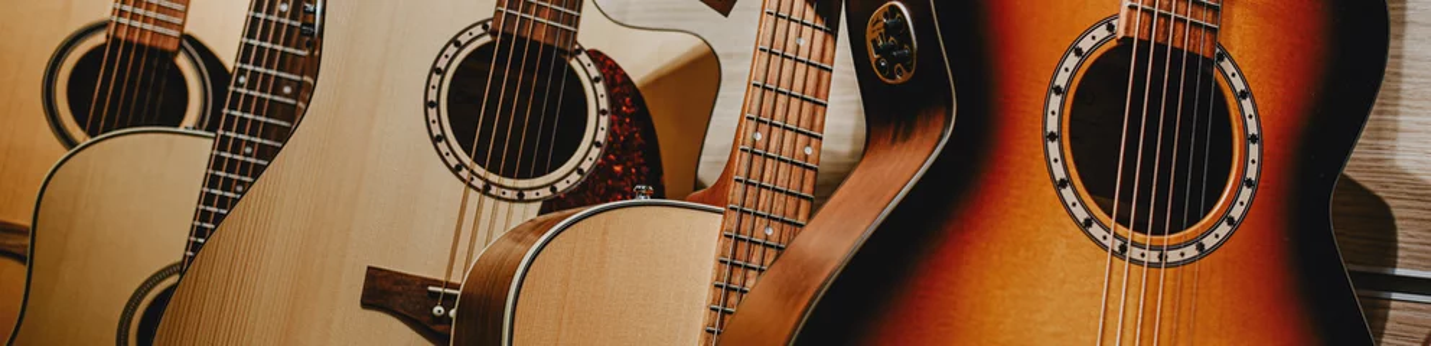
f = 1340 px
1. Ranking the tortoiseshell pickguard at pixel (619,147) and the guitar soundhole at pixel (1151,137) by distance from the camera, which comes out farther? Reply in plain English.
It would be the tortoiseshell pickguard.
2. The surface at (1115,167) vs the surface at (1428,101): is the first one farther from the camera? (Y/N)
N
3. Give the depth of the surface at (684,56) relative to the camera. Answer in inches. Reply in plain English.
Close to 37 inches.
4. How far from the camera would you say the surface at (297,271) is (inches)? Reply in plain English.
I'd estimate 32 inches.
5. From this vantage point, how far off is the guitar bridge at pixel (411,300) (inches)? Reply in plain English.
Approximately 33 inches.
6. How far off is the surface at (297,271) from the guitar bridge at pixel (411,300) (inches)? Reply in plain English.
Estimated: 3 inches.
